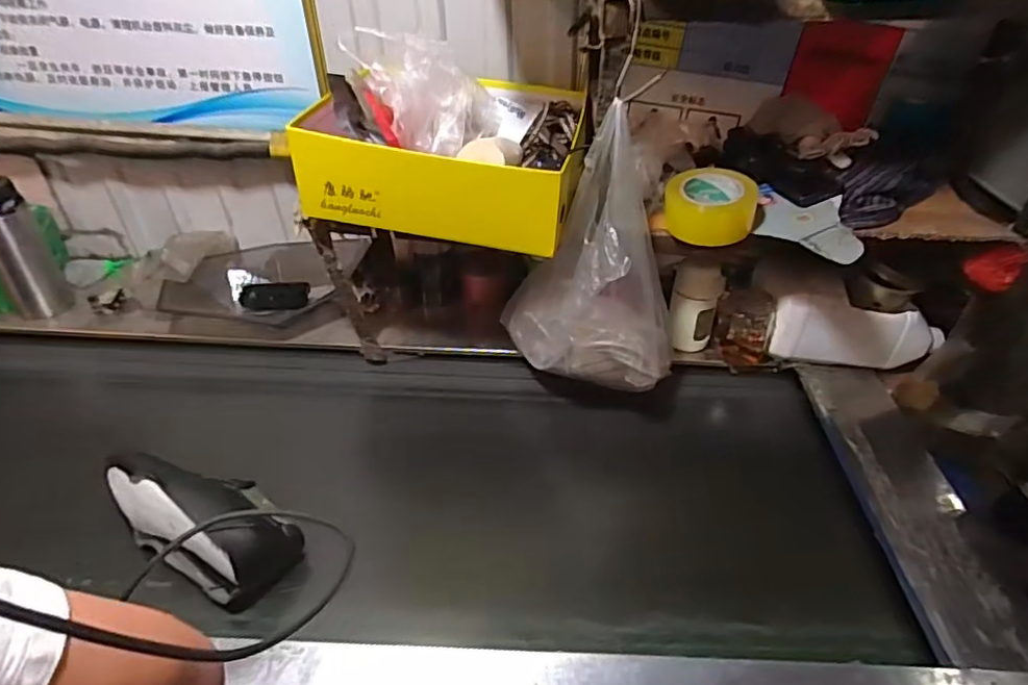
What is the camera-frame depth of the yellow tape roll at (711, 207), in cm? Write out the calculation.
Edges: (663, 206), (758, 206)
Physical size across the line of sight ≈ 13.0 cm
Size in the image = 758 - 663 = 95 px
Focal length ≈ 590 px
Depth = focal length × physical size / size in the image = 590 × 13.0 / 95 = 80.7 cm
